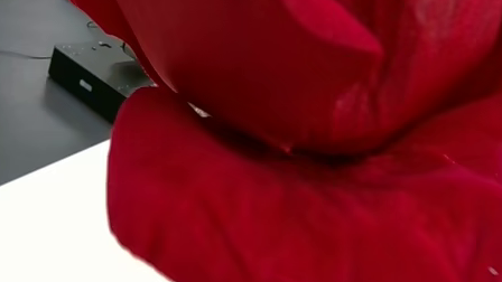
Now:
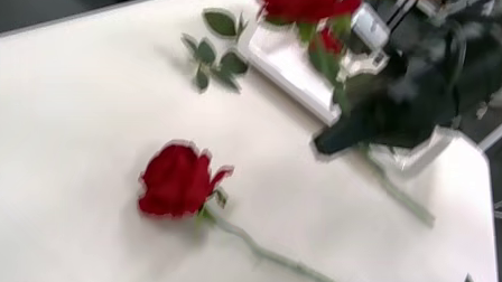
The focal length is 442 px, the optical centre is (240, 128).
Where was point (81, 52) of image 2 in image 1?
[47, 206]
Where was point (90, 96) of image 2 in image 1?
[54, 256]
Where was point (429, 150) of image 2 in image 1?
hidden
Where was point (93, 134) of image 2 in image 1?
out of view
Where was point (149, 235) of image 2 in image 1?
out of view
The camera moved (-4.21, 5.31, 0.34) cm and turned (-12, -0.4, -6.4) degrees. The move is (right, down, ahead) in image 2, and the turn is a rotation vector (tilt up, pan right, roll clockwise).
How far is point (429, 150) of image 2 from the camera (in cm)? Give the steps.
Match in image 1: hidden, so can't triangulate
Depth ≈ 67.7 cm
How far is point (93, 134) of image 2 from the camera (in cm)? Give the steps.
Match in image 1: out of view, so can't triangulate
Depth ≈ 47.9 cm
